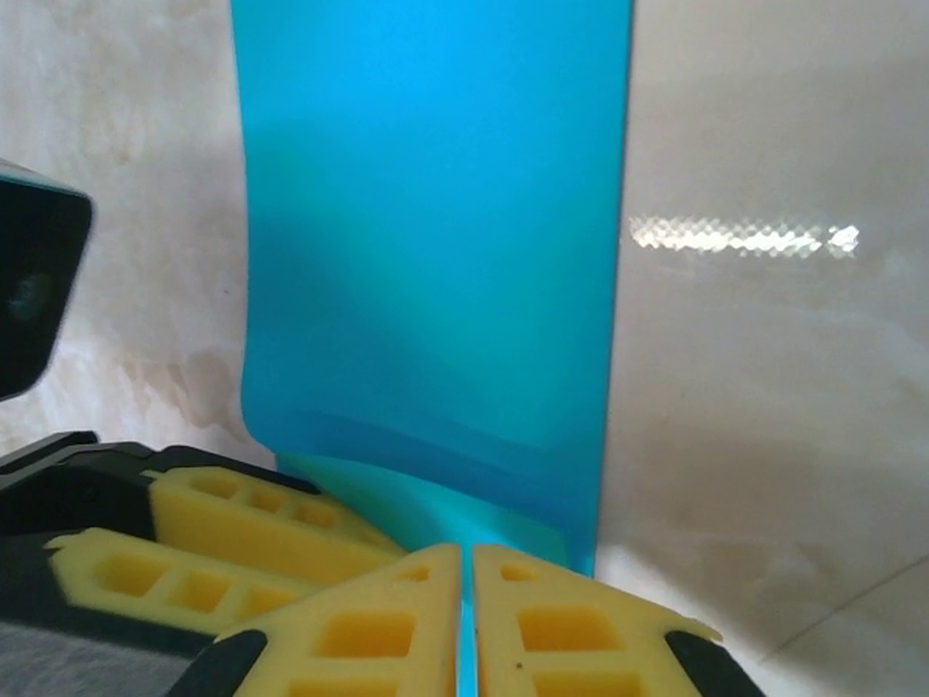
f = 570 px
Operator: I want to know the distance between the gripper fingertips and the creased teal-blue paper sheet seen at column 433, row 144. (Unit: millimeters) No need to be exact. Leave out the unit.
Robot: 74
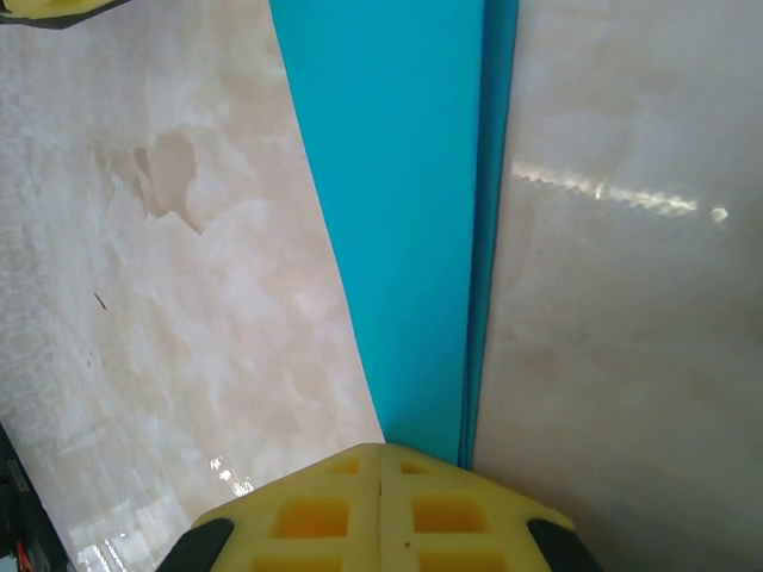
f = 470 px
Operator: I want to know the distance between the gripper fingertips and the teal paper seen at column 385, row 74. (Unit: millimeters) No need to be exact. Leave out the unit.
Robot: 73
